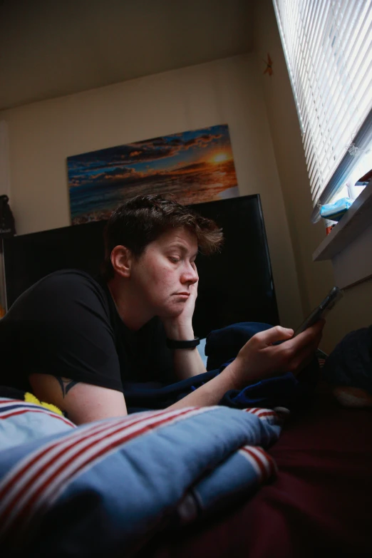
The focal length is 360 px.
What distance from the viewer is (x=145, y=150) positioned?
2.37 metres

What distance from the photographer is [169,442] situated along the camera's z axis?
0.97ft

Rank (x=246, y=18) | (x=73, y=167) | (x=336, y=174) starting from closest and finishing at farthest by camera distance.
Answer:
1. (x=336, y=174)
2. (x=246, y=18)
3. (x=73, y=167)

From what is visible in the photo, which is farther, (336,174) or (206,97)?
(206,97)

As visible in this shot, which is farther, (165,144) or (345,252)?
(165,144)

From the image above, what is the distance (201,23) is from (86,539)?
8.12 ft

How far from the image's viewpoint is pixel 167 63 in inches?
93.0

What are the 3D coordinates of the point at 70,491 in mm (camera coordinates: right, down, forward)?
(-76, 140, 236)

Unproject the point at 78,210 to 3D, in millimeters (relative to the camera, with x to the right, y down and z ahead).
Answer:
(-710, -453, 2365)

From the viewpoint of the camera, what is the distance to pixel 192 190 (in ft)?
7.41

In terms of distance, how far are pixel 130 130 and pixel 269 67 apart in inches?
38.0

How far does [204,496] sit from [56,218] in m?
2.37

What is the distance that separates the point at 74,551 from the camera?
0.22m

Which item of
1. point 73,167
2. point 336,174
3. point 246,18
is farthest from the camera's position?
point 73,167

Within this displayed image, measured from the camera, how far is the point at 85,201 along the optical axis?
2.37 metres

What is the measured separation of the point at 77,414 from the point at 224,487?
390 millimetres

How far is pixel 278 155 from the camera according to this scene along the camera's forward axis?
2.13 meters

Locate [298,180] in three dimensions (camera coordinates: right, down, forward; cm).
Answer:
(54, -47, 172)

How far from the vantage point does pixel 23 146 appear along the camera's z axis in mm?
2572

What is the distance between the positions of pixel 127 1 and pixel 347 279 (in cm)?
182

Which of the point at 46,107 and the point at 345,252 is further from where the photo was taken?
the point at 46,107

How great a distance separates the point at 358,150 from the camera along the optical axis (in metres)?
0.83

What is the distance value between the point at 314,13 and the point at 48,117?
2.09 m
